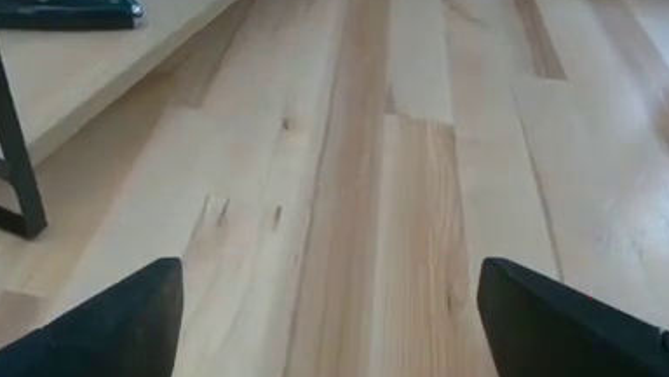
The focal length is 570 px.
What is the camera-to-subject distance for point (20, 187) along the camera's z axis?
0.744 ft

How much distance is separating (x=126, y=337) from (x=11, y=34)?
0.28m

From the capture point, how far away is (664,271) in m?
0.29

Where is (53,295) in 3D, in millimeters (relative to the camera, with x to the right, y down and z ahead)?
(-118, 45, 228)

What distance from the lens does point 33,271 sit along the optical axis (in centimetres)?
23.5

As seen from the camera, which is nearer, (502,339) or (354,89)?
(502,339)

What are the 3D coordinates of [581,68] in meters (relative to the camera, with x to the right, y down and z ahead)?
(0.185, -0.090, 0.439)

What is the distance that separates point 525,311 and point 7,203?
0.25 metres

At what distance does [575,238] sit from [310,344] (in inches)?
6.13

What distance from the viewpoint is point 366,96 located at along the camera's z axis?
0.37 metres

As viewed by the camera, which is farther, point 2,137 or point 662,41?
point 662,41

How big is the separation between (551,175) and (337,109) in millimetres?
132

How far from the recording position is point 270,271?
0.836 feet

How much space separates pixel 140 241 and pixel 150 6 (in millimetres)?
153

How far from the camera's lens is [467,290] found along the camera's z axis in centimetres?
26.4

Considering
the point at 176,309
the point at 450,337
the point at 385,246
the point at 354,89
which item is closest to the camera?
the point at 176,309

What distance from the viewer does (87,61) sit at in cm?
27.8

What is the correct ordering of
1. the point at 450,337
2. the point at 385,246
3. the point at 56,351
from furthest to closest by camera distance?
the point at 385,246 > the point at 450,337 > the point at 56,351

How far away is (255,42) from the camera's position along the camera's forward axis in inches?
15.95

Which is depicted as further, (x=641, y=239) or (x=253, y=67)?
(x=253, y=67)

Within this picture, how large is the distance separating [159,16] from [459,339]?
0.24 metres

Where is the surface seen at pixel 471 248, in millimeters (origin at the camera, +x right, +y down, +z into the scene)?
(66, 29, 284)

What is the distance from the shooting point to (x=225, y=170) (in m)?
0.30
